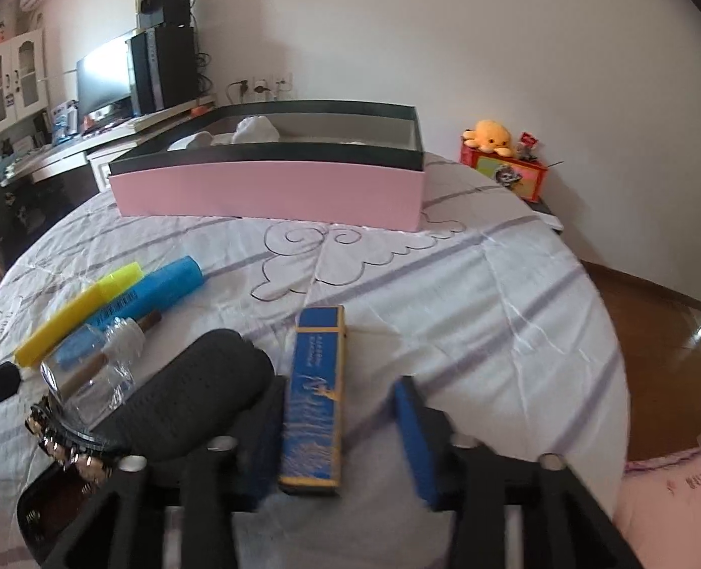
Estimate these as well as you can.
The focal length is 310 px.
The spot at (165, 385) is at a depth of 4.2 inches.
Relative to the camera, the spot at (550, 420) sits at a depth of 4.1 inches.
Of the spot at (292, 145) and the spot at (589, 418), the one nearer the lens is the spot at (589, 418).
